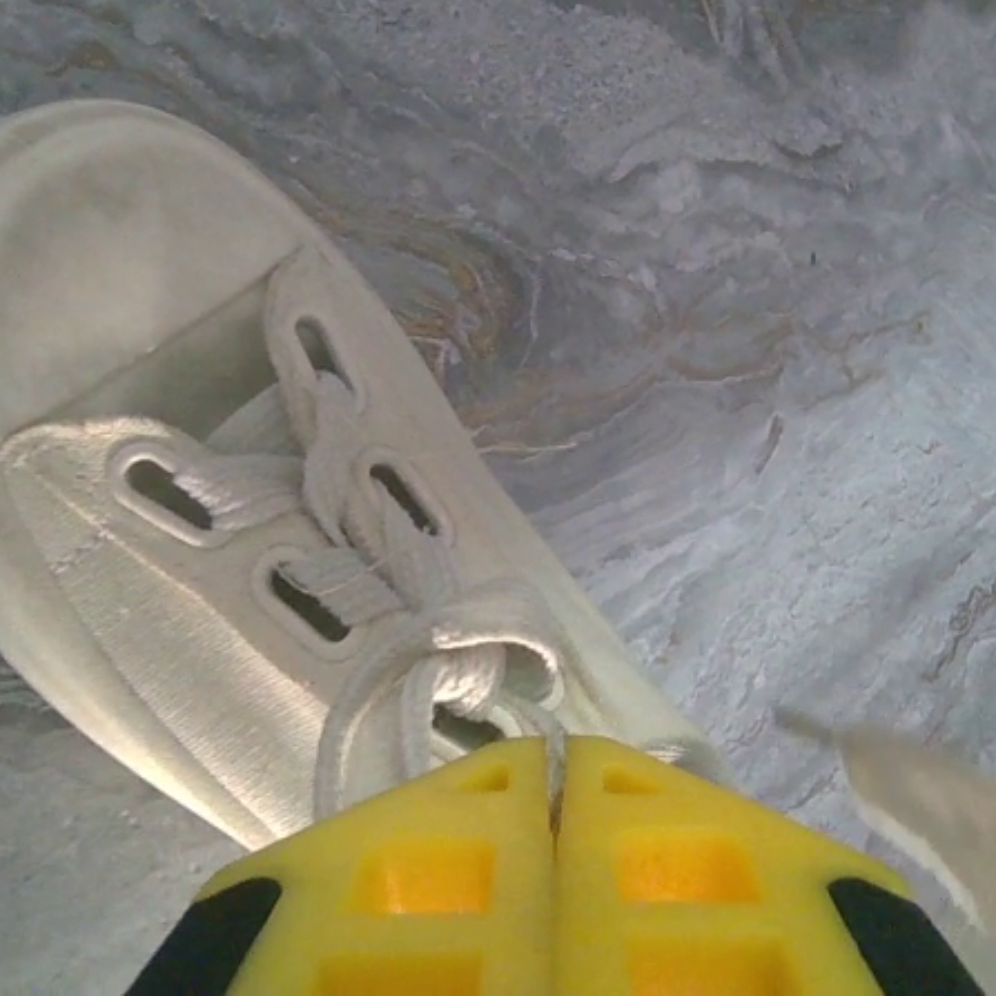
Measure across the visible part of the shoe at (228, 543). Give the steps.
Physical span: about 9.4 cm
Endpoints: (33, 688), (438, 388)
Span in the image = sqrt((438 - 33)^2 + (688 - 388)^2) = 504 px
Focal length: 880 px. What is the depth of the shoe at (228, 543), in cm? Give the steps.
Distance = focal length * physical span / span in the image = 880 * 9.4 / 504 = 16.4 cm
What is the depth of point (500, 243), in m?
0.254
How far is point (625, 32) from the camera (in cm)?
29.0
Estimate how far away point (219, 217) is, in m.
0.163
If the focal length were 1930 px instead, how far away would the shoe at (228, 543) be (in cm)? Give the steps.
Distance = focal length * physical span / span in the image = 1930 * 9.4 / 504 = 36.0 cm
